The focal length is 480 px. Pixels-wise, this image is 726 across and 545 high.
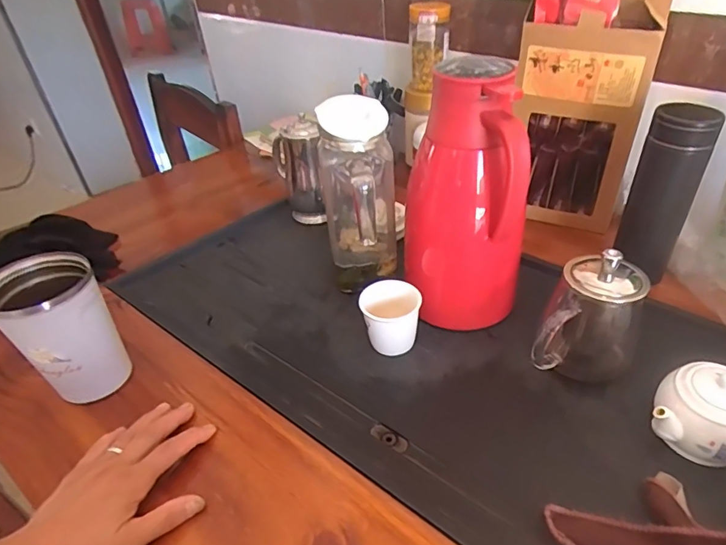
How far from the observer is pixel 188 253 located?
27.34 inches

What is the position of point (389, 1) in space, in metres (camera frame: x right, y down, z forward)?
(0.048, -0.452, 0.836)

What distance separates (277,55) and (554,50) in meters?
0.794

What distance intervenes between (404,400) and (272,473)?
5.57 inches

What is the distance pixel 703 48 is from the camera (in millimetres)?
552

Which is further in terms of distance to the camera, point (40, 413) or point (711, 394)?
point (40, 413)

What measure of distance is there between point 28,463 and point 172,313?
19.7 centimetres

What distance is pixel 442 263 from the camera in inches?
20.58

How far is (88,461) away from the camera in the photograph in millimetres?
401

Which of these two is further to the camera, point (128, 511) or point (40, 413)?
point (40, 413)

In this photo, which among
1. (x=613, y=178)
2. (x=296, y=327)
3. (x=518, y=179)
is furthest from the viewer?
(x=613, y=178)

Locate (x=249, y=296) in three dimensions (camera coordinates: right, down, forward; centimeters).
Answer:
(-14.7, 3.4, 64.6)

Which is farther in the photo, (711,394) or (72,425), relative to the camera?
(72,425)

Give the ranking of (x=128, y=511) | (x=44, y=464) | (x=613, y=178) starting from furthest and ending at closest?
(x=613, y=178) → (x=44, y=464) → (x=128, y=511)

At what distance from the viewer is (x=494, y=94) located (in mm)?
406

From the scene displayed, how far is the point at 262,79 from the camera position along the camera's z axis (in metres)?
1.218

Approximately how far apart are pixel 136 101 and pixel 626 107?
8.133 feet

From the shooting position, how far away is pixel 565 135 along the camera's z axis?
61.8 centimetres

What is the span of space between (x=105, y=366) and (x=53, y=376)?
0.130ft

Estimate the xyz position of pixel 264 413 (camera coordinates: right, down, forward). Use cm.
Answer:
(-9.1, 13.3, 45.5)

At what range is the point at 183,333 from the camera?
0.554 metres

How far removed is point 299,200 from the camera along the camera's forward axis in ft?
2.468

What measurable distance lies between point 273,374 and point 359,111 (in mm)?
289
